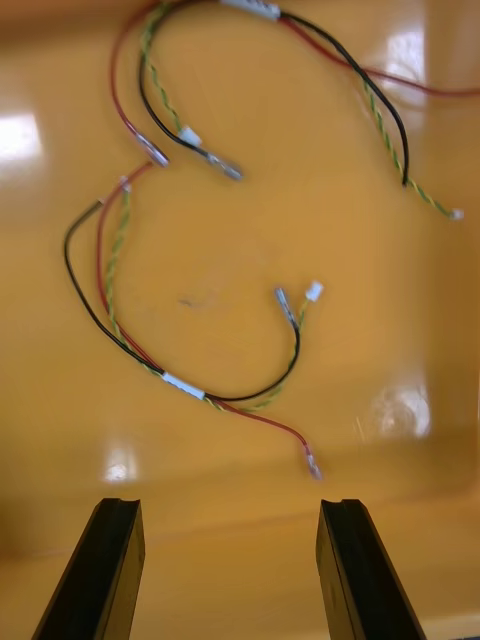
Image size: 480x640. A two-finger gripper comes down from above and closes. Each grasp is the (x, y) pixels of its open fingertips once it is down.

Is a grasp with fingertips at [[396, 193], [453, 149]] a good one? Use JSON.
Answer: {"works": false, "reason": "slips"}

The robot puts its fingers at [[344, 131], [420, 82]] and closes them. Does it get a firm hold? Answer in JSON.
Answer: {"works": true}

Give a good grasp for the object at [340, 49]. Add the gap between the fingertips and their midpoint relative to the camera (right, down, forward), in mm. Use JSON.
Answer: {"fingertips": [[353, 123], [407, 84]], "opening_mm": 27, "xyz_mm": [64, -93, 168]}

